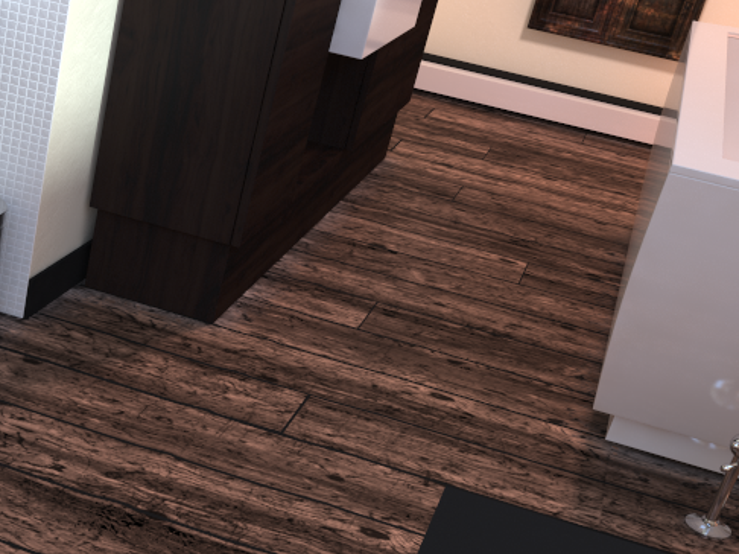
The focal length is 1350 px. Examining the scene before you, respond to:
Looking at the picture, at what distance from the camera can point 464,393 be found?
2980 mm

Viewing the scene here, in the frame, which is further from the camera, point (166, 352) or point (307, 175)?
point (307, 175)

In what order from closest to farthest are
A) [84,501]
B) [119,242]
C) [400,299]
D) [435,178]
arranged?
1. [84,501]
2. [119,242]
3. [400,299]
4. [435,178]

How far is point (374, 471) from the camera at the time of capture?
8.38 ft

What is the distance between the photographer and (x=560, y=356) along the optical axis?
3.30 m

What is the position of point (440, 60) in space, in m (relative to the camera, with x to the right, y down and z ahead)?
(0.29, -0.92, 5.87)

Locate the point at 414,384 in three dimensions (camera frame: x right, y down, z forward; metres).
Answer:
(0.10, 0.23, 2.97)

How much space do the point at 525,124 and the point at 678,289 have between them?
316 cm

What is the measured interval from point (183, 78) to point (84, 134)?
25 centimetres

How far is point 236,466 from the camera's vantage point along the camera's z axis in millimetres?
2450

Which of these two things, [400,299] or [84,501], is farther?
[400,299]

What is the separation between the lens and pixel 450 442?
274 centimetres

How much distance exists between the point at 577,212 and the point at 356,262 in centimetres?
117

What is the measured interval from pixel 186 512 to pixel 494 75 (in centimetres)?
383

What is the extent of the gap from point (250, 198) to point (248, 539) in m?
0.90

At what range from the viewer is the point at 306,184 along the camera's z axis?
3543 mm

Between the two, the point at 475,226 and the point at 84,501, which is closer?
the point at 84,501

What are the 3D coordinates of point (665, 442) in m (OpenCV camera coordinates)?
(0.60, 0.34, 2.83)

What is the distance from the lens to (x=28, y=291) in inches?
111

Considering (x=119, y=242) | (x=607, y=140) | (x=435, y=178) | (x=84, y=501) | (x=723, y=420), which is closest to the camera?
(x=84, y=501)

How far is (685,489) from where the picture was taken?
2777mm

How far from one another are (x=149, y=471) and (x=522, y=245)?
1.96 metres

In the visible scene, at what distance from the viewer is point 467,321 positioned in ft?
11.1
